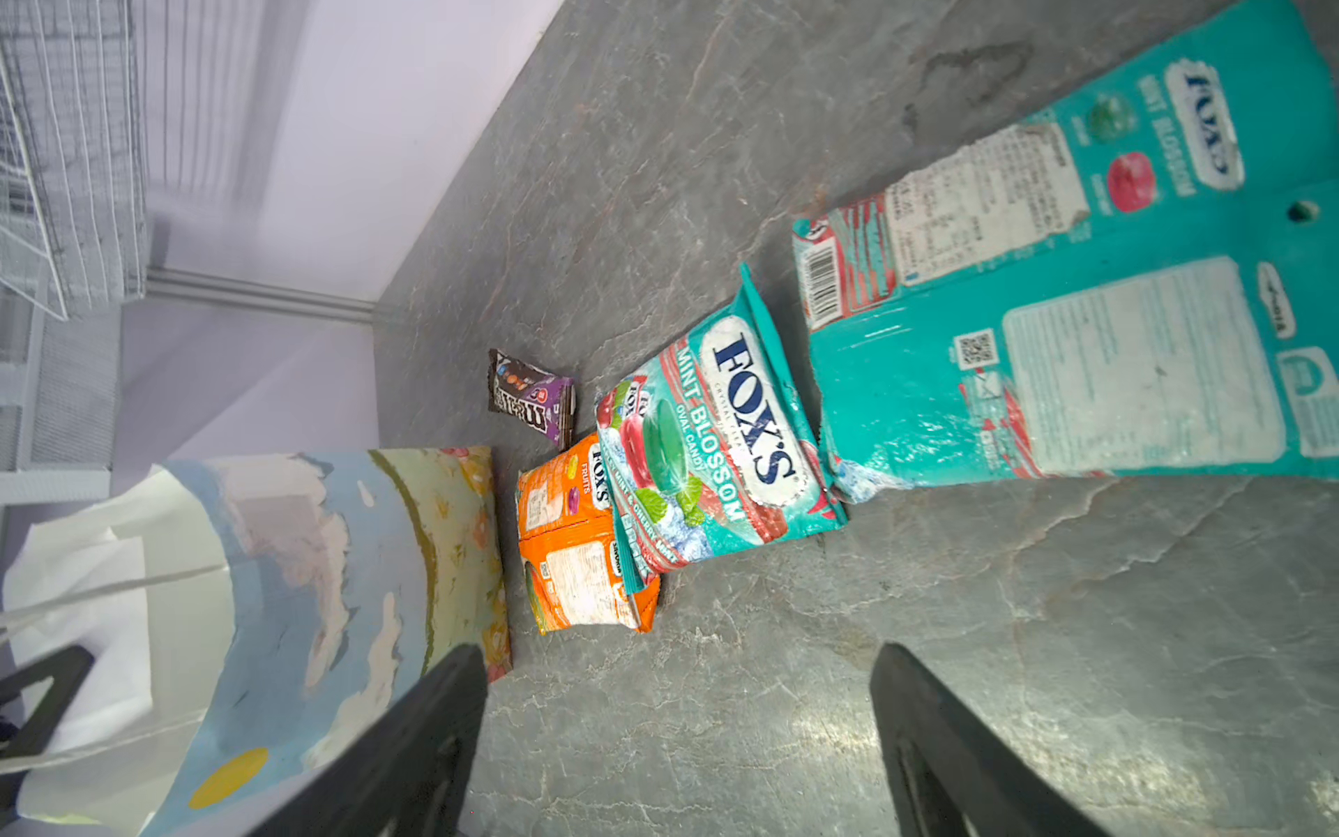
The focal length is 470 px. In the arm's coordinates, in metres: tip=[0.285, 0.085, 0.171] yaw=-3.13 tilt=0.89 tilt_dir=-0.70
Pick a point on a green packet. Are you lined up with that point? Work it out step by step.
Green packet: at (718, 480)
Where the gripper would land if lowered straight down: (917, 547)
Gap right in the picture ≈ -0.091 m
Gap up in the picture ≈ 0.024 m
Picture right, in the arm's axes = (cos(yaw), sin(yaw)) = (cos(-3.13), sin(-3.13)) = (-1.000, -0.012)
Picture up, in the arm's axes = (-sin(yaw), cos(yaw)) = (0.012, -1.000)
Move = gap right · picture right + gap up · picture up = -0.091 · (-1.000, -0.012) + 0.024 · (0.012, -1.000) = (0.091, -0.023) m
New position = tip + move = (0.285, 0.085) + (0.091, -0.023) = (0.376, 0.062) m
Length of the move = √(0.091² + (-0.023)²) = 0.094 m
Lined up (within 0.02 m)? 0.094 ≥ 0.02, so no
